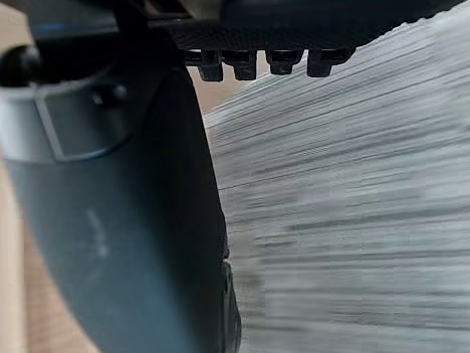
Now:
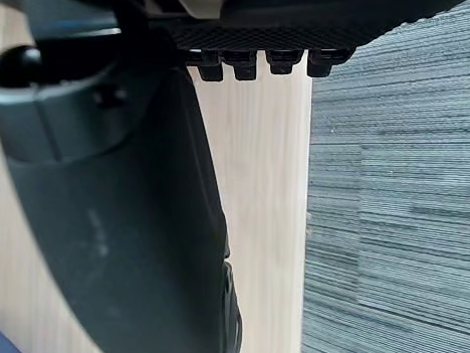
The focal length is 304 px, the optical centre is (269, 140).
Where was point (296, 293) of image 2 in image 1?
hidden
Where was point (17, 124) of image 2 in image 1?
on the gripper
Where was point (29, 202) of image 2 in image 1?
on the gripper
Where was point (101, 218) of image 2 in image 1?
on the gripper
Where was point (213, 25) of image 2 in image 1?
on the gripper
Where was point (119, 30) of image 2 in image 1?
on the gripper
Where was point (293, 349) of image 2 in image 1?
out of view
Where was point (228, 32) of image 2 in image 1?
on the gripper
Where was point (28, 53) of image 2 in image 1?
on the gripper
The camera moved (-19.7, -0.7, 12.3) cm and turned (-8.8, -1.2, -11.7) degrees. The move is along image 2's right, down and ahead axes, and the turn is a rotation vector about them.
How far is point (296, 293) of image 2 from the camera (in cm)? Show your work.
Match in image 1: hidden, so can't triangulate
Depth by eye: about 63.2 cm
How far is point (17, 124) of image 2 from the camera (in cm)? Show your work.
Match in image 1: it moves with the camera, so can't triangulate
Depth by eye: about 4.1 cm
